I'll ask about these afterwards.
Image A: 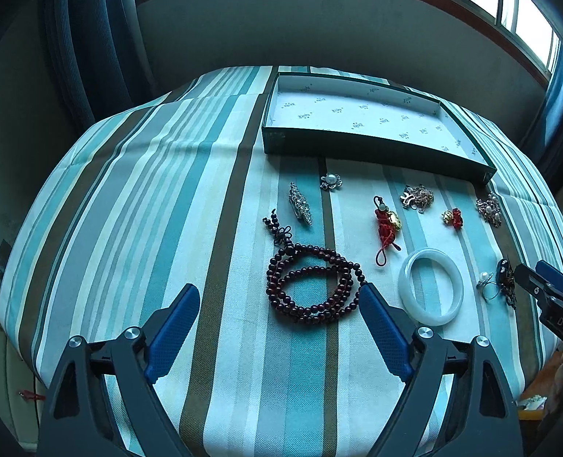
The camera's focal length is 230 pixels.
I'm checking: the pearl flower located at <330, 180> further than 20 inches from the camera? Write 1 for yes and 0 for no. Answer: 0
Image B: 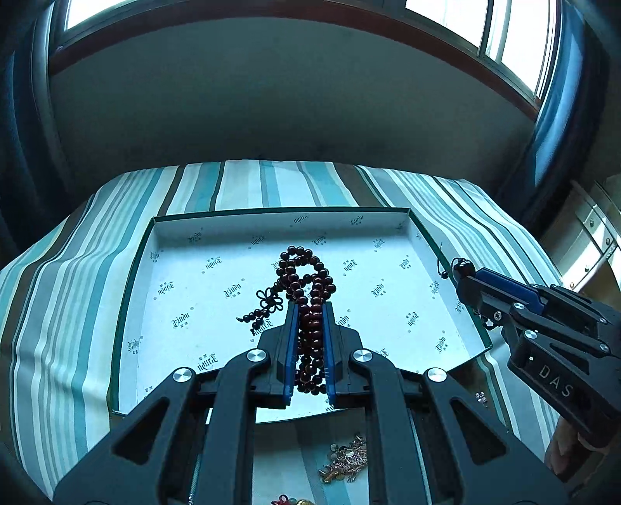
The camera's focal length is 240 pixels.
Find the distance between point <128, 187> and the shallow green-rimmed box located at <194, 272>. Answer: 11.2 inches
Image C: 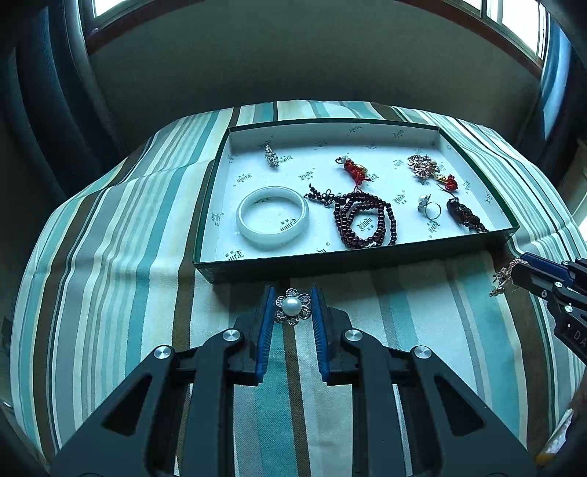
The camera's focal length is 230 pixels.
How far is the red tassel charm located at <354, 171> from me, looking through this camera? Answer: 9.4 inches
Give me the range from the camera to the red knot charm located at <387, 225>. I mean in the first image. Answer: 6.9 inches
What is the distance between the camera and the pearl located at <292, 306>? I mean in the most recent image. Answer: 4.7 inches
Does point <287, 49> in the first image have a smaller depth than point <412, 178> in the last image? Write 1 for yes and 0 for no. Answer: 0
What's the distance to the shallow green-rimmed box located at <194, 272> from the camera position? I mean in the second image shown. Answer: 8.9 inches
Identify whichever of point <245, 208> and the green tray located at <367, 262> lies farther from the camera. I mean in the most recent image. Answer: Point <245, 208>
